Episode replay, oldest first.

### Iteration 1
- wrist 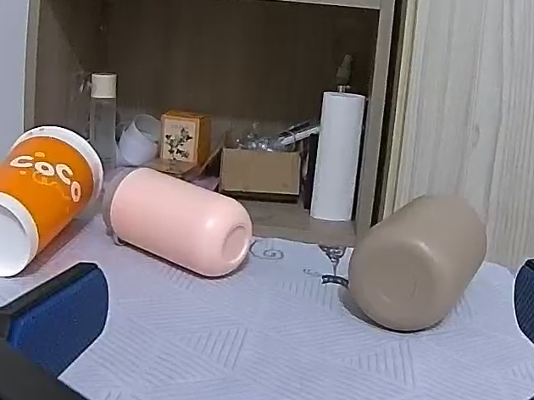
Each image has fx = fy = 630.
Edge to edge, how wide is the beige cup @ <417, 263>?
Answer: The width of the beige cup @ <417, 263> is 7.3 cm.
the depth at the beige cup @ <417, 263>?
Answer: From the lens, the beige cup @ <417, 263> is about 37.8 cm away.
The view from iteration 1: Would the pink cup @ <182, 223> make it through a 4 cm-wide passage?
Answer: no

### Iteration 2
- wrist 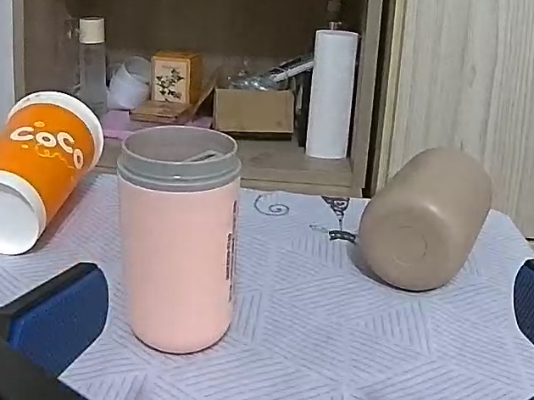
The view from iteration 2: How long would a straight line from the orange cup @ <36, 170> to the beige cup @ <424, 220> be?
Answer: Between the orange cup @ <36, 170> and the beige cup @ <424, 220>, the distance is 26.2 cm.
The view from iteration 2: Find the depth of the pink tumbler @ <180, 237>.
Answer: Measured from the camera, the pink tumbler @ <180, 237> is 29.5 cm away.
